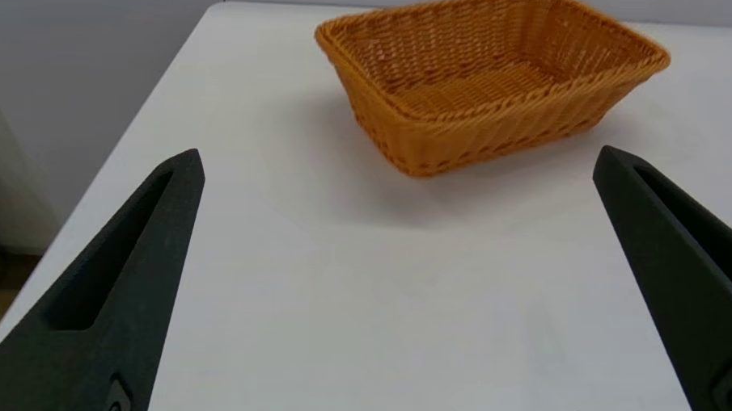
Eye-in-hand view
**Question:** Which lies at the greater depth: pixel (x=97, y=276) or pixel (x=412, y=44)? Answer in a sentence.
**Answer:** For pixel (x=97, y=276) versus pixel (x=412, y=44), the deeper object is pixel (x=412, y=44).

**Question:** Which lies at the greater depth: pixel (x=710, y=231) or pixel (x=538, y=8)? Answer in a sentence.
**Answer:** For pixel (x=710, y=231) versus pixel (x=538, y=8), the deeper object is pixel (x=538, y=8).

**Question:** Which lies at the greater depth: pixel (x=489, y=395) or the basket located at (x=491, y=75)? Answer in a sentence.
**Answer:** For pixel (x=489, y=395) versus the basket located at (x=491, y=75), the deeper object is the basket located at (x=491, y=75).

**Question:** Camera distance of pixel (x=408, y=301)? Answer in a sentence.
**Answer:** From where the picture was taken, pixel (x=408, y=301) is about 36.6 cm away.

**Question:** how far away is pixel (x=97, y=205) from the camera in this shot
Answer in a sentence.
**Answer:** Looking through the camera, pixel (x=97, y=205) is about 42.1 cm away.

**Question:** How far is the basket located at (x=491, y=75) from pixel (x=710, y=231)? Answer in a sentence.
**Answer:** A straight line from the basket located at (x=491, y=75) to pixel (x=710, y=231) would be 53.3 cm long.

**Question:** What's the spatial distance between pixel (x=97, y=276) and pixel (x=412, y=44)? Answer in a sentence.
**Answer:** Pixel (x=97, y=276) and pixel (x=412, y=44) sit about 50.2 cm from each other.

